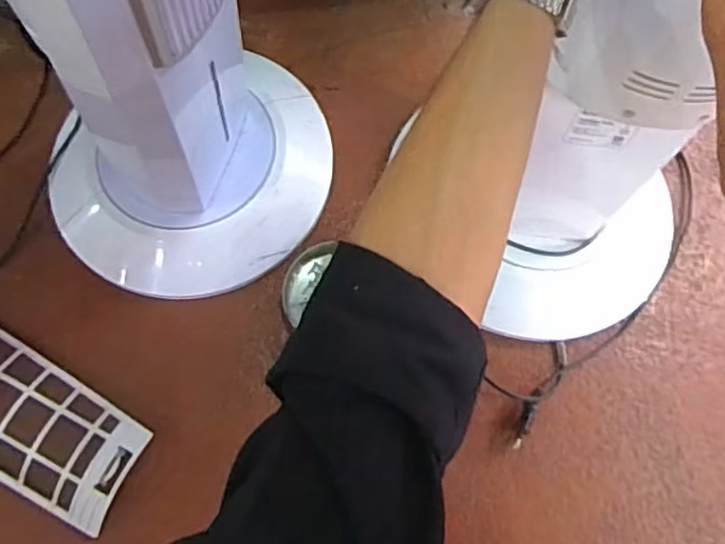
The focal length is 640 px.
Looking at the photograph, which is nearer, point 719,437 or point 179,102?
point 179,102

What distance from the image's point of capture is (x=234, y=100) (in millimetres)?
686

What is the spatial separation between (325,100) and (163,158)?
29.5 cm

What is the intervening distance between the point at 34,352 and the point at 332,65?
1.671 feet

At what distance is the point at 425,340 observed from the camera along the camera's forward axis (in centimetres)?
29.9

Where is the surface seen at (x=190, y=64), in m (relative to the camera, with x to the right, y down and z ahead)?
(-0.143, -0.172, 0.503)

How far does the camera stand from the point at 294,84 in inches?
31.48

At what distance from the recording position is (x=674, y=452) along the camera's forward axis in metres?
0.73

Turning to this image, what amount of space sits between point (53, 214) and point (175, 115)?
323mm

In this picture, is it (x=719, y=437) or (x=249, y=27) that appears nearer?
(x=719, y=437)

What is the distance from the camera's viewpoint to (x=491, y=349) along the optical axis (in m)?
0.74

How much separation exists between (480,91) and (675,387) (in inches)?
22.41

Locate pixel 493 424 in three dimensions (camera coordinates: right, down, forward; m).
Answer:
(0.139, 0.158, 0.719)

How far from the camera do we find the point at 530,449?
0.71 m

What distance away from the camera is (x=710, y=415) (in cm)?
74.6

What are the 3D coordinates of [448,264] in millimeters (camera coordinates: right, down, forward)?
(41, -5, 317)

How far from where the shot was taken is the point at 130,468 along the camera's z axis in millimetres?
673

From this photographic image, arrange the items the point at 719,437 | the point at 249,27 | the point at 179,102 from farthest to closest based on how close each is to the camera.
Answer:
the point at 249,27 → the point at 719,437 → the point at 179,102

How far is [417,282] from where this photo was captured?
12.22 inches

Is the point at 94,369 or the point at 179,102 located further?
the point at 94,369

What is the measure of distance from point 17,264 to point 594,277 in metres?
0.67

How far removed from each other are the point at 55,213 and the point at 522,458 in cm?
60.5

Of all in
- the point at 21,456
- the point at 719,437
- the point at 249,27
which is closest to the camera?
the point at 21,456
